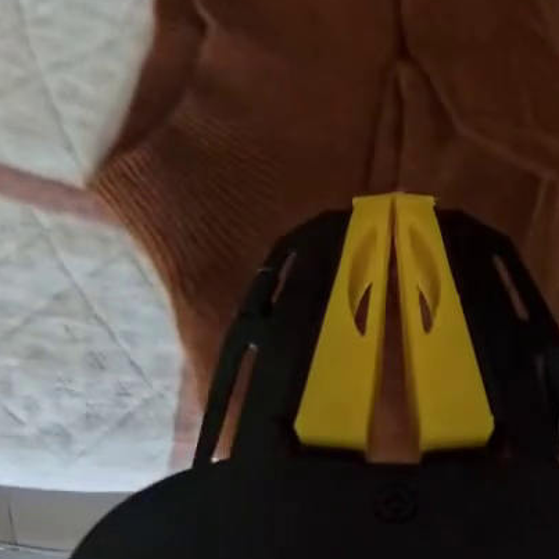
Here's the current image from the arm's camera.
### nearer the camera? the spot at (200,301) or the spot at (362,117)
The spot at (200,301)

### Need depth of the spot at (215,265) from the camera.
0.219m

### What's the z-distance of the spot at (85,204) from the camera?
0.199m

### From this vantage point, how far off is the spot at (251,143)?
0.224m

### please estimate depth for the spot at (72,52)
0.179m

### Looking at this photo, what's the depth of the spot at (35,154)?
0.183m

